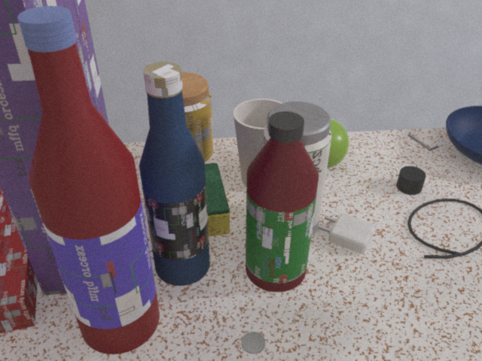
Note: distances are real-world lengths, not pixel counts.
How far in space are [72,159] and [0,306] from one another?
205 millimetres

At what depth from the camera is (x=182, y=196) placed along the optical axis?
1.424ft

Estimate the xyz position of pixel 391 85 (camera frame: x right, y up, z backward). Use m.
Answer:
(0.323, 0.205, -1.044)

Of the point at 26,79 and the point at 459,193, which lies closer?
the point at 26,79

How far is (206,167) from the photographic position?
603 millimetres

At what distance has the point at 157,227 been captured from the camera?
0.46 m

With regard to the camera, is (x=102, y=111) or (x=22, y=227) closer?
(x=22, y=227)

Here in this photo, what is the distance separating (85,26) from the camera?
1.641 ft

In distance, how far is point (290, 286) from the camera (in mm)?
500

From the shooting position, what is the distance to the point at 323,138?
0.48m

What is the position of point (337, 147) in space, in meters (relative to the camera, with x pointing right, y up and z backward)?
(0.125, 0.043, -0.627)

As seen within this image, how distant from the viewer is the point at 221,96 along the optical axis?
40.29 inches

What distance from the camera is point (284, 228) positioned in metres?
0.45

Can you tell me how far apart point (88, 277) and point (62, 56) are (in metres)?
0.17

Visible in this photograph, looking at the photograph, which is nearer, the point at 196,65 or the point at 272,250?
the point at 272,250

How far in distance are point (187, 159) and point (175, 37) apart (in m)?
0.58

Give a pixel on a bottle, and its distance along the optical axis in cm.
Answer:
(280, 207), 42.9 cm

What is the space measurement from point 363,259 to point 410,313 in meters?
0.08
